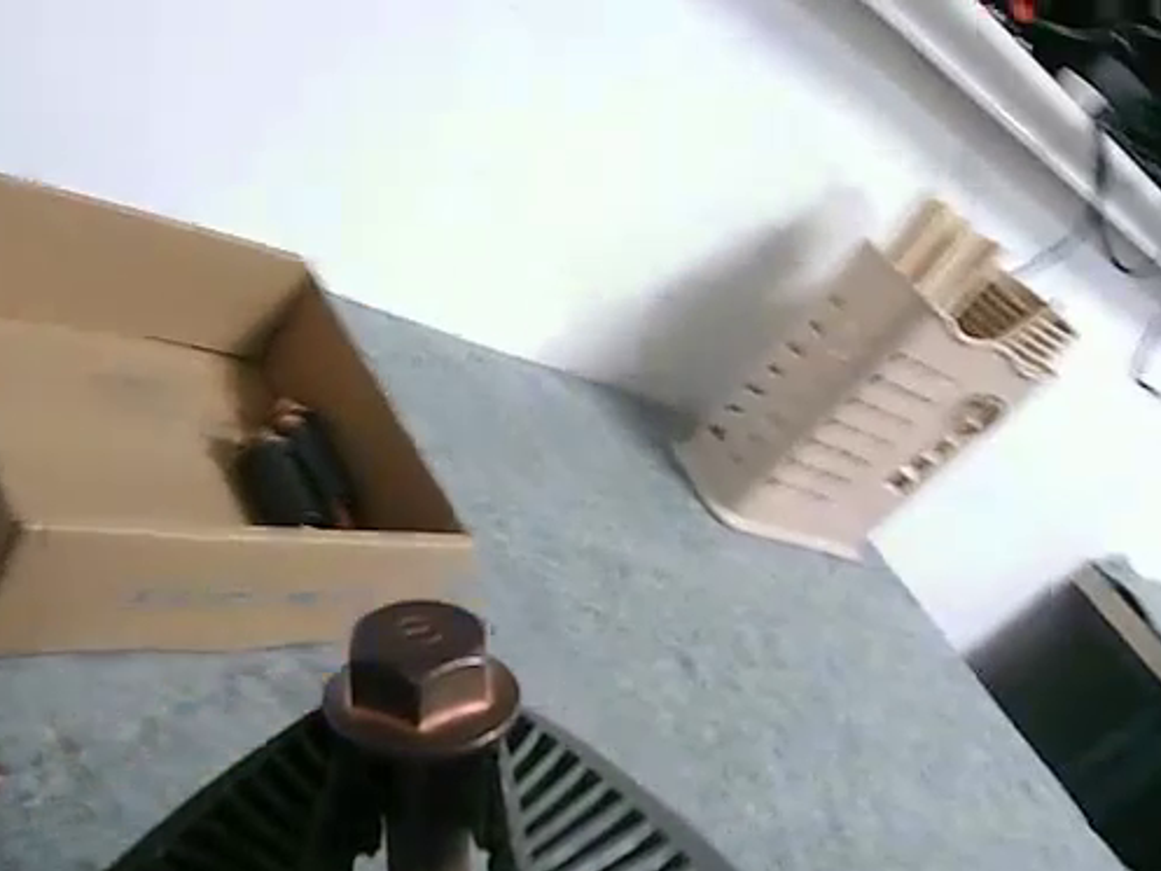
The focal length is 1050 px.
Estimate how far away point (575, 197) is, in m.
0.54
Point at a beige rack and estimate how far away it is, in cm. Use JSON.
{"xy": [916, 351], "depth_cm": 55.8}
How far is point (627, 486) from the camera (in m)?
0.62
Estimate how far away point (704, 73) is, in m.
0.52
